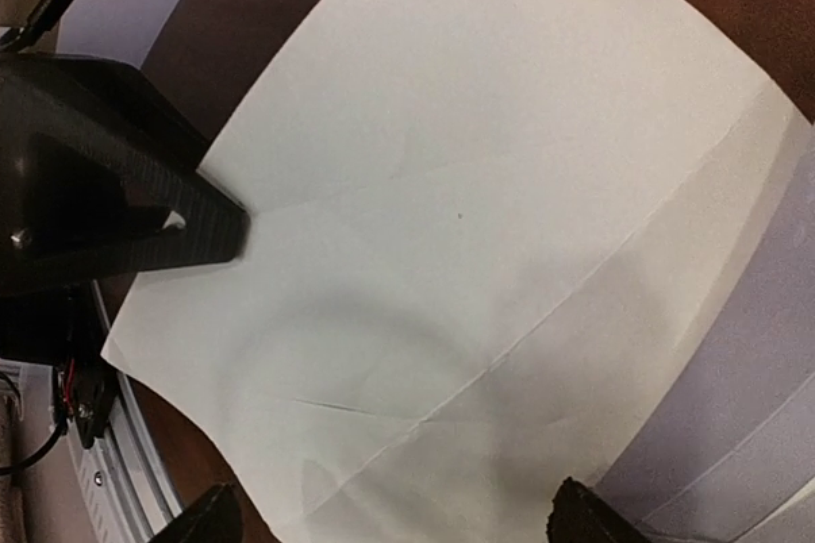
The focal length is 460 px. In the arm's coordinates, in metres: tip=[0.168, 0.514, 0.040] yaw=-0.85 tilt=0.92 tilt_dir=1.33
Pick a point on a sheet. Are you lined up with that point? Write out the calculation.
Sheet: at (510, 170)
Spot straight below the gripper: (450, 497)
Offset right in the picture ≈ 0.026 m
Offset up in the picture ≈ 0.082 m
Picture right, in the arm's axes = (cos(yaw), sin(yaw)) = (cos(-0.85), sin(-0.85)) = (0.660, -0.751)
Picture up, in the arm's axes = (-sin(yaw), cos(yaw)) = (0.751, 0.660)
Move = offset right · picture right + offset up · picture up = 0.026 · (0.660, -0.751) + 0.082 · (0.751, 0.660) = (0.079, 0.035) m
New position = tip + move = (0.168, 0.514) + (0.079, 0.035) = (0.247, 0.549) m
Length of the move = √(0.079² + 0.035²) = 0.086 m
Lined up (within 0.02 m)? 0.086 ≥ 0.02, so no
